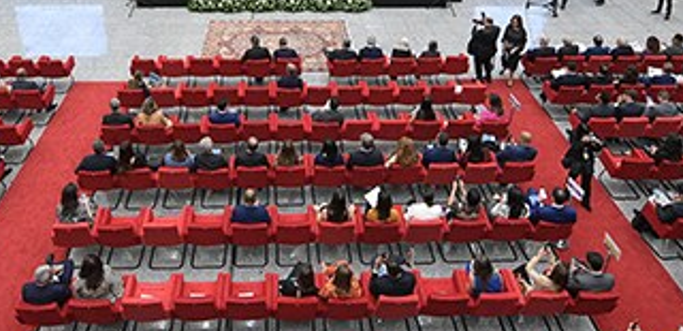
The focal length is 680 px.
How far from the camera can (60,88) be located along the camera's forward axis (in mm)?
13301

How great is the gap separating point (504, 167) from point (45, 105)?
8.04 meters

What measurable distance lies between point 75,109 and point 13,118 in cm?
111

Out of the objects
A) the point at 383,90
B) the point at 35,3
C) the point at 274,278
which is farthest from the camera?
the point at 35,3

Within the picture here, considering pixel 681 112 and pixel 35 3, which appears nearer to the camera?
pixel 681 112

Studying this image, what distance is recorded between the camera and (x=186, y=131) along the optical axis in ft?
35.4

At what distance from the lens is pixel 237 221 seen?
8.68m

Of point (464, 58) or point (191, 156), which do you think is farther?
point (464, 58)

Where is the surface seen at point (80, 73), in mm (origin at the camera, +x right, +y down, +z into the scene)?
(-5506, -1931, 13897)

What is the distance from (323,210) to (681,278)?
4.77 metres

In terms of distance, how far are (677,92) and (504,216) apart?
5.89m

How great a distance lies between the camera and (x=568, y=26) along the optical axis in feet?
57.3

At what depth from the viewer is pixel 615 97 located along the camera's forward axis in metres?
12.9

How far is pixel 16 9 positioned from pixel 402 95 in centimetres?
1103

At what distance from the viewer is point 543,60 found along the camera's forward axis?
13.9 m

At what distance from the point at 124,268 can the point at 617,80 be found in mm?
9613

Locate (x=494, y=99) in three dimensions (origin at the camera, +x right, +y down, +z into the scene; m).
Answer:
(2.53, -1.12, 11.56)

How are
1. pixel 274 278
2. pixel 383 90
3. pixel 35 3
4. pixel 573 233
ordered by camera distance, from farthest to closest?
pixel 35 3 > pixel 383 90 > pixel 573 233 > pixel 274 278

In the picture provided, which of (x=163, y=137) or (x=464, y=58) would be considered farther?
(x=464, y=58)

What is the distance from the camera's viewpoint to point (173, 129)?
1073 cm

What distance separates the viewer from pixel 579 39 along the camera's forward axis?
16.8 meters

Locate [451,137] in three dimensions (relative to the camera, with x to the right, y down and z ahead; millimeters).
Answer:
(1832, -481, 11640)

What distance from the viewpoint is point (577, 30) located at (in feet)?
56.6
